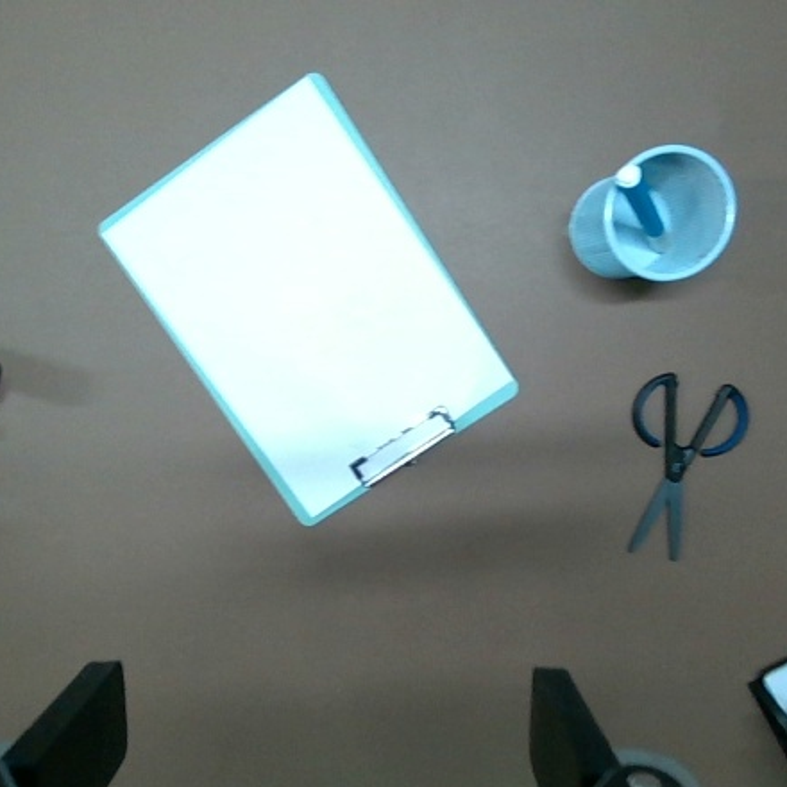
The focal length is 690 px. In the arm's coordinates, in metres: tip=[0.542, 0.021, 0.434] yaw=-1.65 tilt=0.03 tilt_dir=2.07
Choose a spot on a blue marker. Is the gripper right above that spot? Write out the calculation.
Blue marker: pixel (628, 179)
Going straight down, the gripper lands at: (373, 436)
Error right in the picture: about 0.171 m
Error up in the picture: about 0.184 m
Picture right, in the arm's axes = (cos(yaw), sin(yaw)) = (cos(-1.65), sin(-1.65)) = (-0.079, -0.997)
Picture up, in the arm's axes = (-sin(yaw), cos(yaw)) = (0.997, -0.079)
Move = error right * picture right + error up * picture up = 0.171 * (-0.079, -0.997) + 0.184 * (0.997, -0.079) = (0.170, -0.185) m
Target = tip + move = (0.542, 0.021) + (0.170, -0.185) = (0.712, -0.164) m
Distance to move = sqrt(0.170^2 + (-0.185)^2) = 0.251 m
Lined up (within 0.02 m)? 0.251 >= 0.02, so no
